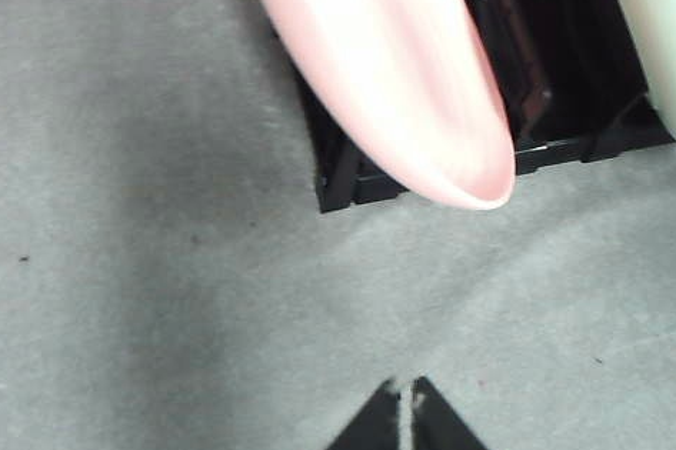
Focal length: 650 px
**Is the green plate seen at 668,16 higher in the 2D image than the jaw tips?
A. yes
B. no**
A

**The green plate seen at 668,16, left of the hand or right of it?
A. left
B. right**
B

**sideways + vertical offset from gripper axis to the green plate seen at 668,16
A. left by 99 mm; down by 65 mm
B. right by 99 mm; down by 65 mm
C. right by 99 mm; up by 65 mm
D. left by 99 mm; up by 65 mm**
C

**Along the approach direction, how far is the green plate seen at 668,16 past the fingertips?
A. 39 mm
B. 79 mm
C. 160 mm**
C

